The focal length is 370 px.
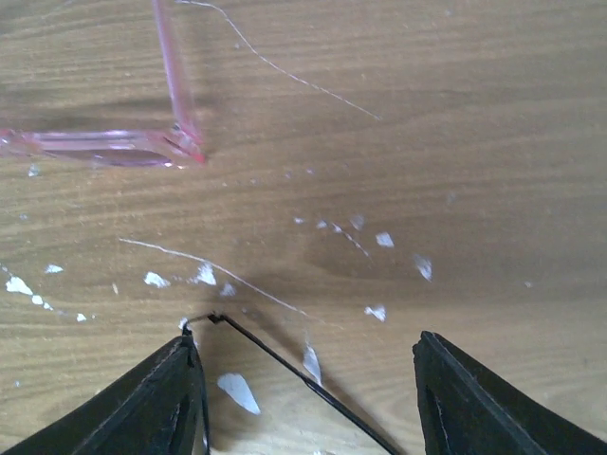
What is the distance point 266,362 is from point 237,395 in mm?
19

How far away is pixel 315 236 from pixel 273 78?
76mm

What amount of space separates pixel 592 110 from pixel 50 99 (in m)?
0.251

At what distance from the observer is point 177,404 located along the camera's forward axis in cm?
8.2

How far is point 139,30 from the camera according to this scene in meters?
0.180

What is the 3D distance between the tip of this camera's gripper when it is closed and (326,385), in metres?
0.072

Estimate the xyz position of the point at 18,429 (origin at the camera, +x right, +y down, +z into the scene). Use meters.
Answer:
(-0.130, 0.091, 0.167)

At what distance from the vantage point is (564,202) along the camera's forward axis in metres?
0.157

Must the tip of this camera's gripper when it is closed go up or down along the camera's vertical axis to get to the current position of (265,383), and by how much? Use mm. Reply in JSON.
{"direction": "down", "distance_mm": 34}

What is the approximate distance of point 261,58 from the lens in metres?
0.174

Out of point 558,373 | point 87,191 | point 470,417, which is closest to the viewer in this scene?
point 470,417

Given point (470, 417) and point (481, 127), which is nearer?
point (470, 417)

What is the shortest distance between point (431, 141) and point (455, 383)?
4.65 inches

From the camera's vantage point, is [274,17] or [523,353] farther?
[274,17]

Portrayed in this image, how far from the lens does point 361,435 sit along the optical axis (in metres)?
0.155

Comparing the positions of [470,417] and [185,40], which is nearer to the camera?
[470,417]

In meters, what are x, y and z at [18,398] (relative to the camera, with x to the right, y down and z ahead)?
(-0.131, 0.078, 0.168)

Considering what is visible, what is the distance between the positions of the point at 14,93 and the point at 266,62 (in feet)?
0.416

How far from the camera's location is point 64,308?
6.70 inches

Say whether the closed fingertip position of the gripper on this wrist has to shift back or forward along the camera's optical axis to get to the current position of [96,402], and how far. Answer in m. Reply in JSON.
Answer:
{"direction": "back", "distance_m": 0.034}

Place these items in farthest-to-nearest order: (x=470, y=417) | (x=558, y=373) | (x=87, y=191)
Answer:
(x=87, y=191), (x=558, y=373), (x=470, y=417)

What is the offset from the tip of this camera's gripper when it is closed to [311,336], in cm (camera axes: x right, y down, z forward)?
(0.2, 1.3, 6.5)

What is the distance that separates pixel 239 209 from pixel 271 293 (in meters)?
0.040

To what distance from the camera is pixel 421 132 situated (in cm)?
16.5

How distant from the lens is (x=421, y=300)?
15.8 cm

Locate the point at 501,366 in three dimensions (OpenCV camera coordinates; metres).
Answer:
(0.082, 0.057, 0.153)

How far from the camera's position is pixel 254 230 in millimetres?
166
